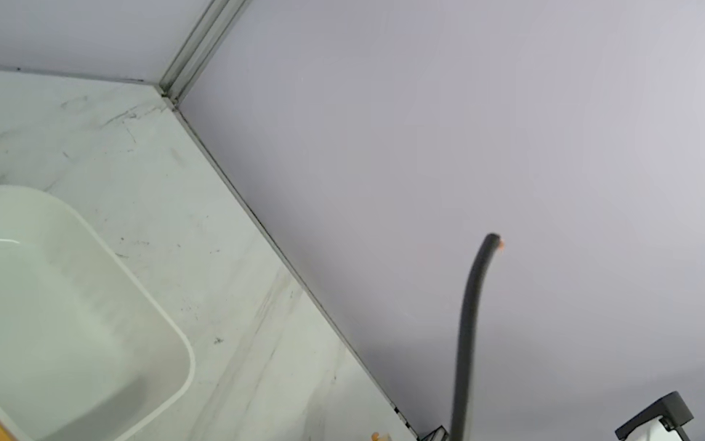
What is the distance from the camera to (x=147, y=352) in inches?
21.85

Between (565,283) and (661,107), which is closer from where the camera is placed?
(661,107)

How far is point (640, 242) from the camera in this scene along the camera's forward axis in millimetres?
620

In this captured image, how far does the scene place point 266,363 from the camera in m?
0.674

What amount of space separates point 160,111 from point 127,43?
9.8cm

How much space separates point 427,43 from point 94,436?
0.599m

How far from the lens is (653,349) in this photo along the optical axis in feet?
2.068

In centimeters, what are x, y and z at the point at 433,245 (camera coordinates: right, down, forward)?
(13.4, 3.9, 77.7)

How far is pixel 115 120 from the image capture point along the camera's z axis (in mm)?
783

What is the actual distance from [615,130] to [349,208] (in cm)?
43.1

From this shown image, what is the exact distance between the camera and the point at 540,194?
68.1cm

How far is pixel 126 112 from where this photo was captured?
2.655ft

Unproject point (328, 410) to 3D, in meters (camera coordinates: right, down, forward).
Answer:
(-0.028, 0.248, 0.687)

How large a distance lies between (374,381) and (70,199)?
463 mm

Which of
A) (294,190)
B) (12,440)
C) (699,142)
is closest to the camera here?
(12,440)

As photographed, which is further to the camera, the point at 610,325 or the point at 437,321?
the point at 437,321

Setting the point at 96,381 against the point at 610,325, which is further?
the point at 610,325

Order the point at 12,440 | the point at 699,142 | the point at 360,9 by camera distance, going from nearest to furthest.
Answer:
the point at 12,440, the point at 699,142, the point at 360,9

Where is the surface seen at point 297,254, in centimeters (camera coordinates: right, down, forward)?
(-8.8, 5.9, 90.9)

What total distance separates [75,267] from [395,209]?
42.4 centimetres

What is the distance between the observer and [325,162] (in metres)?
0.849

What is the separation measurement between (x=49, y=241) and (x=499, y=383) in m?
0.613

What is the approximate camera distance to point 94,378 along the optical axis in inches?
20.79
